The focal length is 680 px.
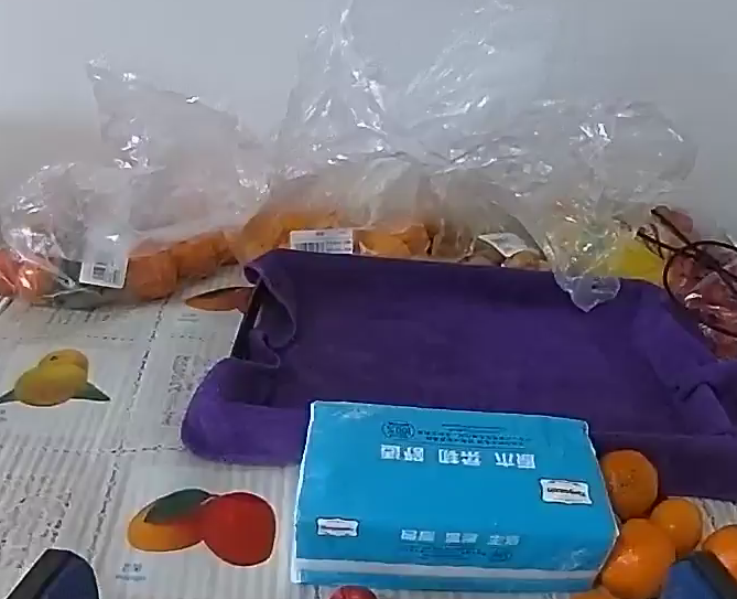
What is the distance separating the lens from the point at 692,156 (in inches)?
17.27

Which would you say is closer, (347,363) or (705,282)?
(347,363)

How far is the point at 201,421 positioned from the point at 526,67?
34.2cm

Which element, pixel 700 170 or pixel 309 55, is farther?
pixel 700 170

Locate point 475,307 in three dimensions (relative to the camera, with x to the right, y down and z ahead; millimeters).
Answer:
(89, 6, 562)

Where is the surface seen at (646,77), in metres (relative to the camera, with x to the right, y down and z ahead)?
(0.285, -0.235, 0.636)

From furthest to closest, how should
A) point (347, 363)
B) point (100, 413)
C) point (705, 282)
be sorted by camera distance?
point (705, 282) > point (347, 363) > point (100, 413)

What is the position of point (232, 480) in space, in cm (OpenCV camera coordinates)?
(-8.0, 10.5, 38.3)

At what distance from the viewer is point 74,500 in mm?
356

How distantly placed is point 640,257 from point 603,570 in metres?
0.36

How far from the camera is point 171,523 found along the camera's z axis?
1.147 feet

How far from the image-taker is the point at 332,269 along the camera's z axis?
558 mm

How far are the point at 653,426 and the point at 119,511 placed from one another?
35.6cm

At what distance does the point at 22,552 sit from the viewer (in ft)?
1.04

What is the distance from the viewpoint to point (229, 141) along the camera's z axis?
46.1 centimetres

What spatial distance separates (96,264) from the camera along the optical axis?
0.50 metres

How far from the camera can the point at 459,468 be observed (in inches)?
12.58

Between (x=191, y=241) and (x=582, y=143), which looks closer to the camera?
(x=582, y=143)

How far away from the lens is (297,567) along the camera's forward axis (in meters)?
0.31

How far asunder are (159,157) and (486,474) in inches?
12.42

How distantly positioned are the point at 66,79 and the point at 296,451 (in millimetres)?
463

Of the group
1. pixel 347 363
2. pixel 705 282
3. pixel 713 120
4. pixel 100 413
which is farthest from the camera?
pixel 713 120

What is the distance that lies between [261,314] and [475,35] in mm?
272
